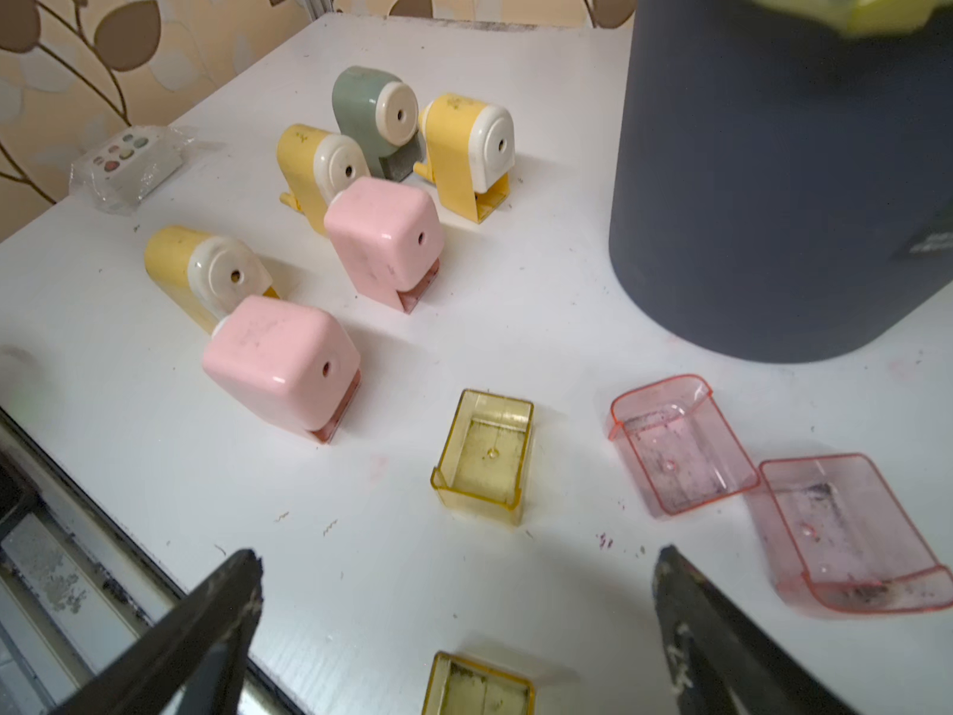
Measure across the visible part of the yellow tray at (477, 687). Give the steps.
Physical size ~ 4.8 cm
Edge pixels: (429, 683), (532, 683)
Size in the image = 532 - 429 = 103 px
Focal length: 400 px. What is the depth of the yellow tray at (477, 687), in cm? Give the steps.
Depth = focal length * physical size / size in the image = 400 * 4.8 / 103 = 18.6 cm
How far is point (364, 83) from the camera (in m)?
0.354
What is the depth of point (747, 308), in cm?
22.2
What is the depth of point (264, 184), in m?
0.460
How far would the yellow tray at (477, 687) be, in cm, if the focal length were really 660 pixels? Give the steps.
Depth = focal length * physical size / size in the image = 660 * 4.8 / 103 = 30.8 cm
